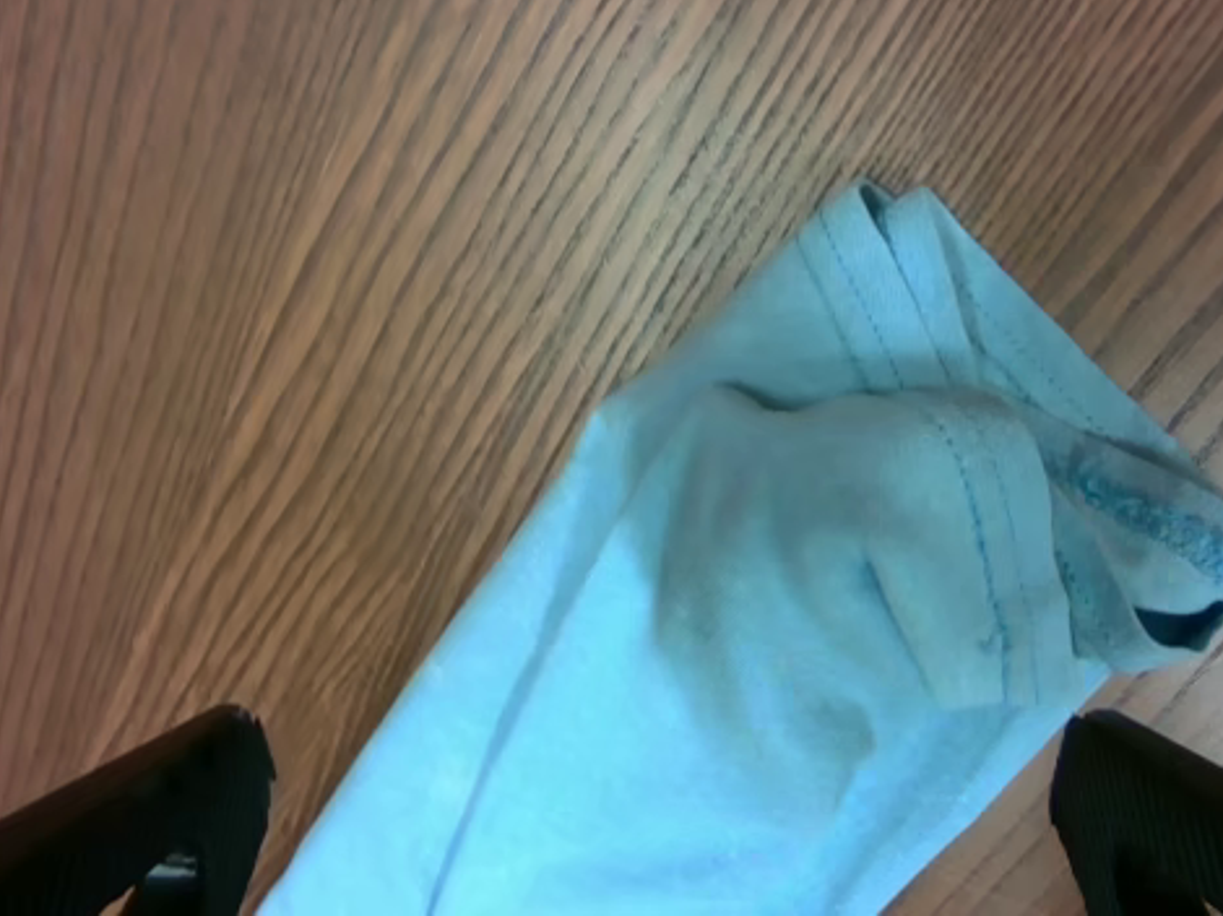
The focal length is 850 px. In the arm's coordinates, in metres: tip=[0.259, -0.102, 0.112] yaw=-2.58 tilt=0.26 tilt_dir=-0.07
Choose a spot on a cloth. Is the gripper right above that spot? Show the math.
Cloth: pixel (873, 529)
Going straight down, the gripper lands at: (745, 514)
Offset right in the picture ~ 0.024 m
Offset up in the picture ~ 0.001 m
Picture right, in the arm's axes = (cos(yaw), sin(yaw)) = (cos(-2.58), sin(-2.58)) = (-0.846, -0.533)
Picture up, in the arm's axes = (-sin(yaw), cos(yaw)) = (0.533, -0.846)
Move = offset right * picture right + offset up * picture up = 0.024 * (-0.846, -0.533) + 0.001 * (0.533, -0.846) = (-0.020, -0.014) m
Target = tip + move = (0.259, -0.102) + (-0.020, -0.014) = (0.239, -0.116) m
Length of the move = sqrt((-0.020)**2 + (-0.014)**2) = 0.024 m
Lined up (within 0.02 m)? 0.024 >= 0.02, so no
